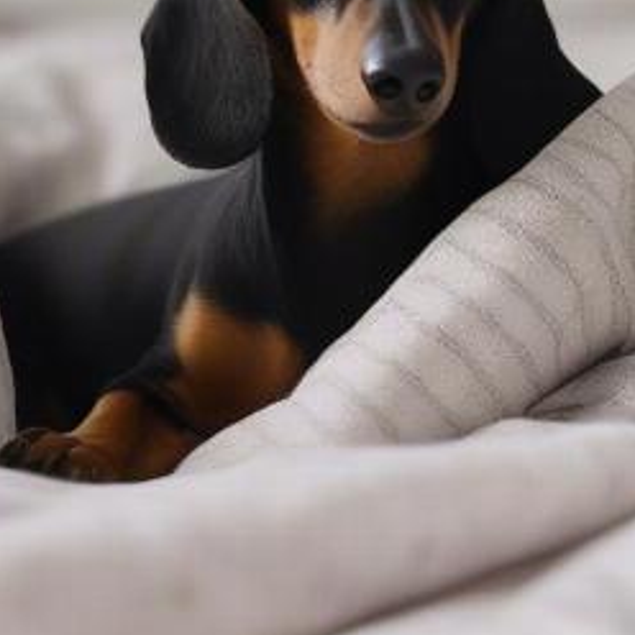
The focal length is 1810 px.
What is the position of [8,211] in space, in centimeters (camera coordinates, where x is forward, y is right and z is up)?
(104, -18, 6)

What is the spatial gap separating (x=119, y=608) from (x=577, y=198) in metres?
0.29

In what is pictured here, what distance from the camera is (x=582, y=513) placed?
1.47 feet

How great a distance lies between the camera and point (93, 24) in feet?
5.42

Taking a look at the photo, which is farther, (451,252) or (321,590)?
(451,252)

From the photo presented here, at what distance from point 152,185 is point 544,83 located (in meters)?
0.33

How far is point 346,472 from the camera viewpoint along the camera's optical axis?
427mm

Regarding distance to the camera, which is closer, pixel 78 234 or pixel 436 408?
pixel 436 408

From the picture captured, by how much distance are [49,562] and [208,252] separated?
371mm

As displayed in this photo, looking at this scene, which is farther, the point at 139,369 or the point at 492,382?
the point at 139,369

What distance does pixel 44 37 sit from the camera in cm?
160

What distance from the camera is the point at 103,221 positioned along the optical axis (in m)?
0.90

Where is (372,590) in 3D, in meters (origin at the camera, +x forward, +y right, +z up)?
(0.41, 0.01, -0.06)

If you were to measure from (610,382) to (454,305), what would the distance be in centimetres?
7

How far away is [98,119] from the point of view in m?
1.17

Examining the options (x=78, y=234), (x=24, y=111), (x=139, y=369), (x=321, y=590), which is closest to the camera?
(x=321, y=590)

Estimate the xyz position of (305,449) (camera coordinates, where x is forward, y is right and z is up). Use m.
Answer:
(0.55, 0.00, -0.04)

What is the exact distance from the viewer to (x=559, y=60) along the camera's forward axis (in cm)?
69

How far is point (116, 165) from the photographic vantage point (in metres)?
1.07

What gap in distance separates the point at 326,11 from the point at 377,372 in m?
0.15

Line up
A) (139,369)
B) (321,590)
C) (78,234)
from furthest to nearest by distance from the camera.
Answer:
(78,234) → (139,369) → (321,590)

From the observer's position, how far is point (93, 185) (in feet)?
3.55

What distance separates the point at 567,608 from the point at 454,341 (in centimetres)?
19
